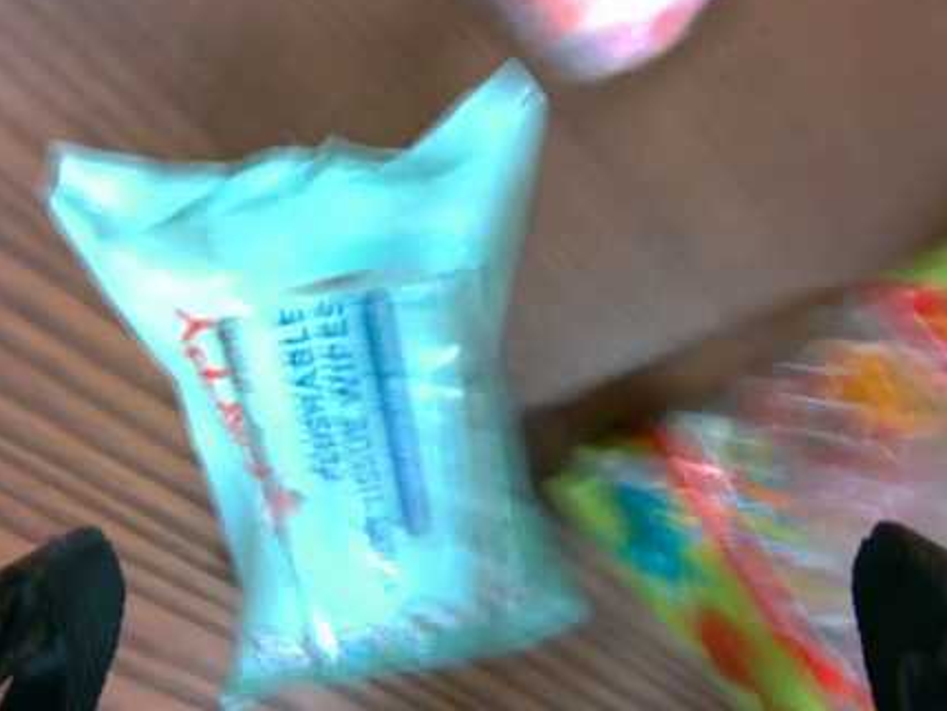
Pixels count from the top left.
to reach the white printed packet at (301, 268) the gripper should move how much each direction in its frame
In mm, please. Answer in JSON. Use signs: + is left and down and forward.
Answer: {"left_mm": 32, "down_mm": -25, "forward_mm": 44}
